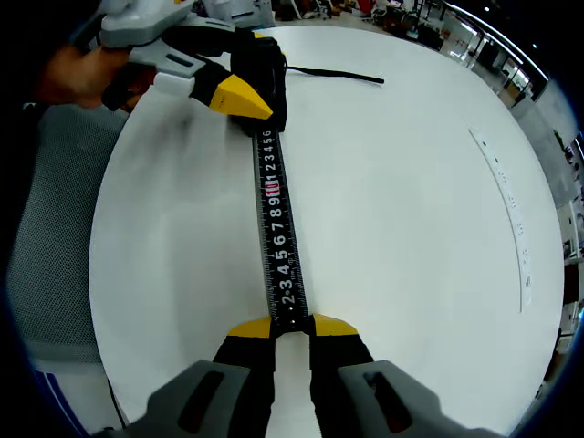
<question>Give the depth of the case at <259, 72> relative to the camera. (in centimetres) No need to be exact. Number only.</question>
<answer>12</answer>
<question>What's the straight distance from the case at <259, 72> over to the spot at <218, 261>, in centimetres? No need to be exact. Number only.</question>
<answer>15</answer>
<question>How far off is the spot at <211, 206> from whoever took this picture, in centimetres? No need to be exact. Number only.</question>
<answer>15</answer>
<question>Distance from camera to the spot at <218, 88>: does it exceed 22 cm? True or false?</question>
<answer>False</answer>
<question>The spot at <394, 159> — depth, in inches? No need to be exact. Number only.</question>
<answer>6</answer>
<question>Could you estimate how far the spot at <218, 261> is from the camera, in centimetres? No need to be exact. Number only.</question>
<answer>14</answer>
